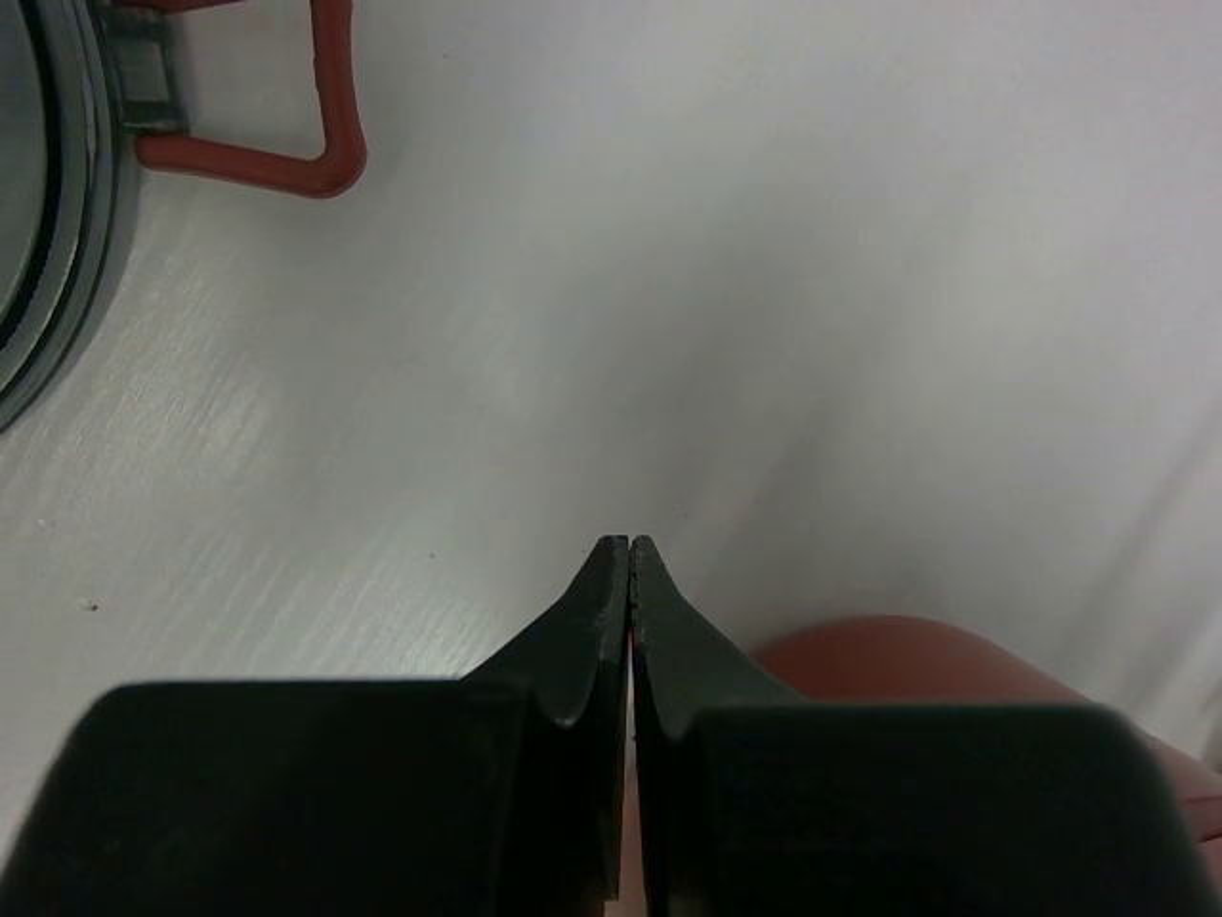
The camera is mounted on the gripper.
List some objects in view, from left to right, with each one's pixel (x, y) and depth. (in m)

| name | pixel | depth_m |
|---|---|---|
| metal pot | [90, 88] | 0.114 |
| reddish pink object | [342, 159] | 0.129 |
| reddish pink object | [886, 658] | 0.198 |

